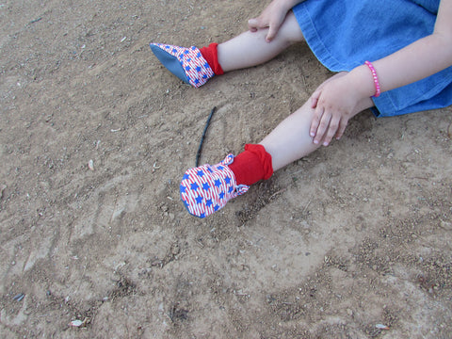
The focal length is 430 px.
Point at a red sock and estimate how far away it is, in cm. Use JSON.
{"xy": [251, 165], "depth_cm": 68.1}
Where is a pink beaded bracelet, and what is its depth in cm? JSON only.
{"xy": [375, 79], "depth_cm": 64.3}
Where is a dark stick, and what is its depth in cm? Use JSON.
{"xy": [203, 137], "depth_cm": 79.8}
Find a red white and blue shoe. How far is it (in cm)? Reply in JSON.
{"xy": [209, 187], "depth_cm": 65.8}
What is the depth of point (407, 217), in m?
0.671
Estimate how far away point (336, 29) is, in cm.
76.2
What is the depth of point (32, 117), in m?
0.898
